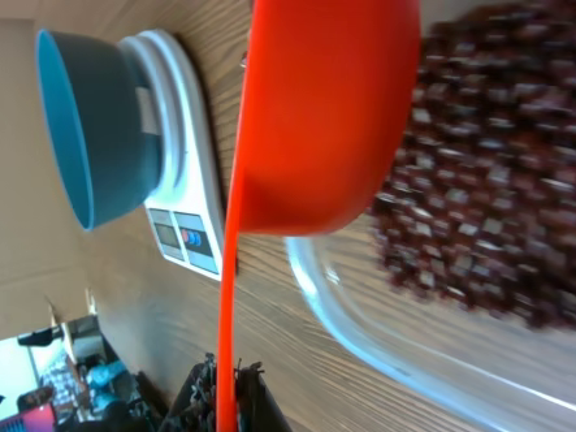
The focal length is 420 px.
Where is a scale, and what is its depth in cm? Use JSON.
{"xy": [182, 203], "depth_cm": 37.8}
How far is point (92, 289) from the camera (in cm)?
113.2
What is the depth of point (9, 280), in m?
1.05
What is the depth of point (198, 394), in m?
0.08
